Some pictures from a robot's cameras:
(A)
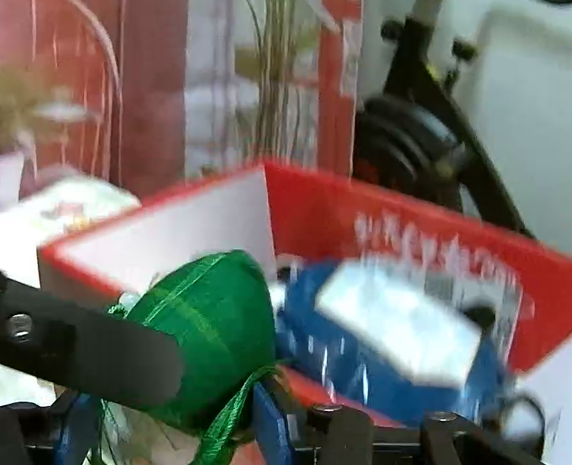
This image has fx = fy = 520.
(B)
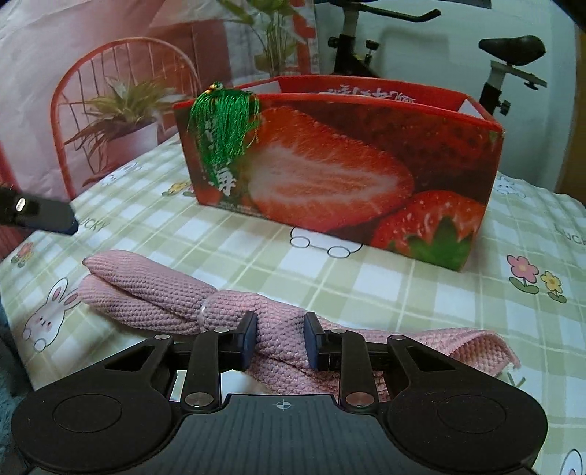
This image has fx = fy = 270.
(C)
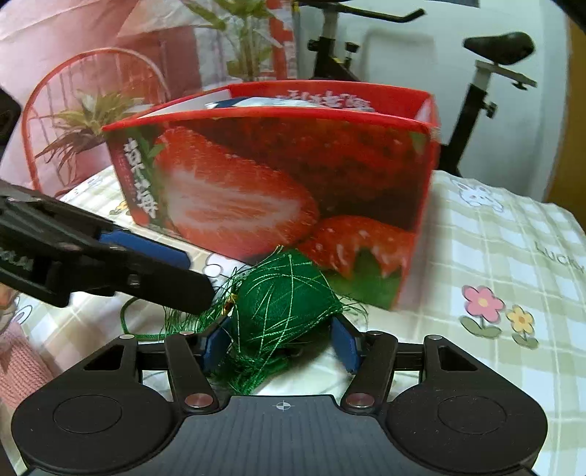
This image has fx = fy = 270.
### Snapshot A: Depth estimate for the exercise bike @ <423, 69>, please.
101.7 cm

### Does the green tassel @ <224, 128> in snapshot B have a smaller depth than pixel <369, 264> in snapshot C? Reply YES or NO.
NO

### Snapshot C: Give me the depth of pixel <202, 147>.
17.4 cm

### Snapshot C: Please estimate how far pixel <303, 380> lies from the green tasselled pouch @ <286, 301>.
5.2 cm

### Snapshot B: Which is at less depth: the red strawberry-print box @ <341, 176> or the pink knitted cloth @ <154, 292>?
the pink knitted cloth

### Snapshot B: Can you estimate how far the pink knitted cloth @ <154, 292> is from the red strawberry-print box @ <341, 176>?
16.1 cm

